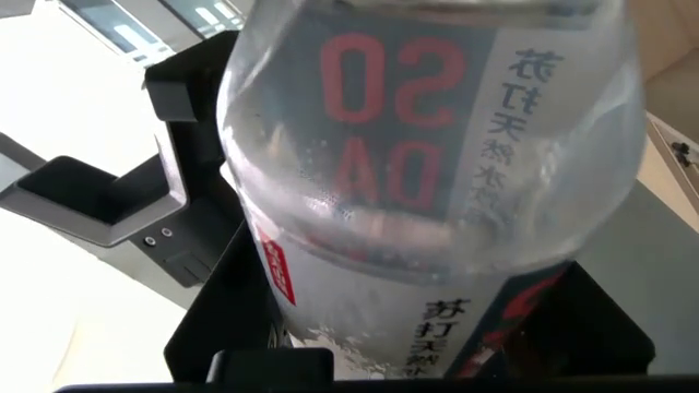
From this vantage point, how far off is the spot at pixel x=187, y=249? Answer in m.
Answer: The depth is 0.248 meters.
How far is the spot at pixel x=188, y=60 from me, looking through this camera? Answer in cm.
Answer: I'd say 16.6 centimeters.
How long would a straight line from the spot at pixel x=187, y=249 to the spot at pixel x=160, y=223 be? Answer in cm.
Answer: Approximately 2.9 centimeters.
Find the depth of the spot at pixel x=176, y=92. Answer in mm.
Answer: 159 millimeters from the camera.
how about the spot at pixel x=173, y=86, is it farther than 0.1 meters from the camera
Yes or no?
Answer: Yes
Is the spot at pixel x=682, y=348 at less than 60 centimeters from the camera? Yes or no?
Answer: No
